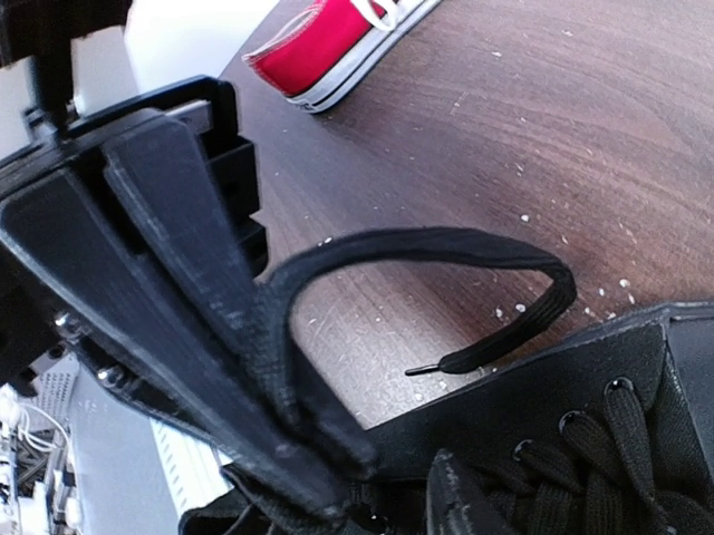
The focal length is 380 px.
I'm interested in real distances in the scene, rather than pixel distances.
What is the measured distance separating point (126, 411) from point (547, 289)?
0.440 meters

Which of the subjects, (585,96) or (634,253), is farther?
(585,96)

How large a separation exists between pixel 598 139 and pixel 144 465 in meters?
0.447

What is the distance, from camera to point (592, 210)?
5.59 inches

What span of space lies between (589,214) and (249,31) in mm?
610

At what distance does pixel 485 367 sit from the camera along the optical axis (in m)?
0.151

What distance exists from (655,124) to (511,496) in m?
0.166

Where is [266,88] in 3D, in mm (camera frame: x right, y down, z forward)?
(-110, -201, 389)

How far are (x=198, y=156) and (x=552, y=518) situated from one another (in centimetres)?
11.9

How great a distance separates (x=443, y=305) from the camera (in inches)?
6.88

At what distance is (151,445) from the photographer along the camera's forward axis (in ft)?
0.987

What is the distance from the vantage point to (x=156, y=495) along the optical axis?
273mm

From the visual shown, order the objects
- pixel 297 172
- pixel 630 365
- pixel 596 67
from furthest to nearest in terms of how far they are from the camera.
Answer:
pixel 297 172 > pixel 596 67 > pixel 630 365

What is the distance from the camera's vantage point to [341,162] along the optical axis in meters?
0.256

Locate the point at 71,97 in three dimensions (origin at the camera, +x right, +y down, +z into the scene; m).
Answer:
(-0.064, -0.037, 0.061)

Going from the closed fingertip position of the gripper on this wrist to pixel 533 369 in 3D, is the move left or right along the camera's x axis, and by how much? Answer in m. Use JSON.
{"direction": "right", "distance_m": 0.054}

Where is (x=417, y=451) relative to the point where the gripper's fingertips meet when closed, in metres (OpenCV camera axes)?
(0.017, 0.010, 0.028)

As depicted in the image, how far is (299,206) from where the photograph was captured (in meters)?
0.269

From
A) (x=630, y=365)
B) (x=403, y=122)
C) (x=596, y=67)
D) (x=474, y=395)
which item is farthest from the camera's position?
(x=403, y=122)

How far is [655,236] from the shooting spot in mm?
121

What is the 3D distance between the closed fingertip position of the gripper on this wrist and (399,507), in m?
0.047

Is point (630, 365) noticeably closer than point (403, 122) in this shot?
Yes

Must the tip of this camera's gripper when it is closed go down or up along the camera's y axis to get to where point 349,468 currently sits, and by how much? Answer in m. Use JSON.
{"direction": "up", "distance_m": 0.023}

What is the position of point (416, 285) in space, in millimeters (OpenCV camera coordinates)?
(27, 10, 188)

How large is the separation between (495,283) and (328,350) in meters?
0.100

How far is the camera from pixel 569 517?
72 mm

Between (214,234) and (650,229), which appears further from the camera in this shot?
(650,229)
